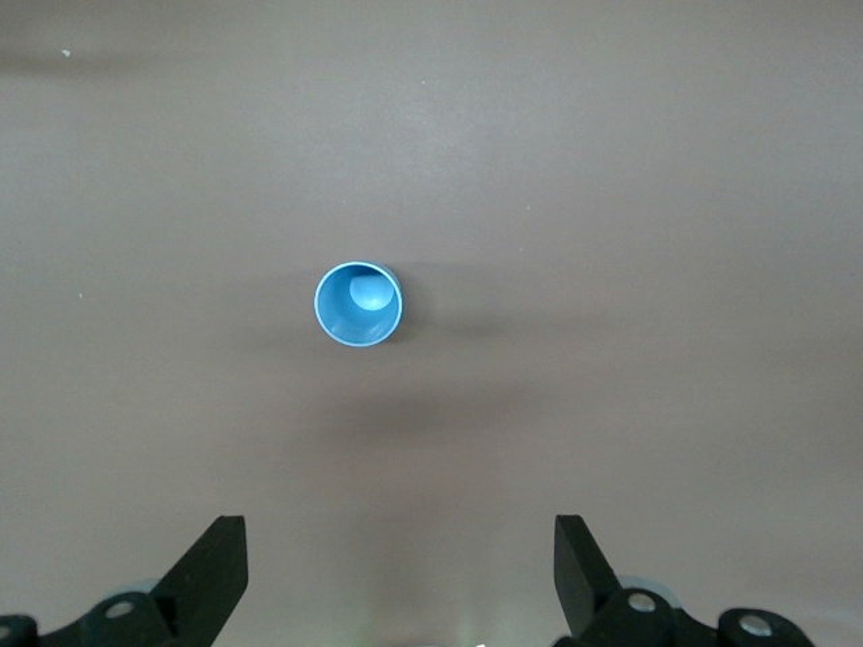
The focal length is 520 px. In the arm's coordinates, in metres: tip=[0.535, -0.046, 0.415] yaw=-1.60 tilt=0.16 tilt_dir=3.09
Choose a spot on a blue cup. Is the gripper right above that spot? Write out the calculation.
Blue cup: pixel (358, 297)
Where the gripper would land: (427, 293)
Gap right in the image ~ -0.076 m
Gap up in the image ~ -0.003 m
Image right, in the arm's axes = (cos(yaw), sin(yaw)) = (cos(-1.60), sin(-1.60)) = (-0.029, -1.000)
Image up, in the arm's axes = (-sin(yaw), cos(yaw)) = (1.000, -0.029)
Move = gap right * image right + gap up * image up = -0.076 * (-0.029, -1.000) + (-0.003) * (1.000, -0.029) = (-0.001, 0.076) m
Target = tip + move = (0.535, -0.046) + (-0.001, 0.076) = (0.534, 0.030) m
Distance to move = sqrt((-0.001)**2 + 0.076**2) = 0.076 m
Lined up (within 0.02 m)? 0.076 >= 0.02, so no
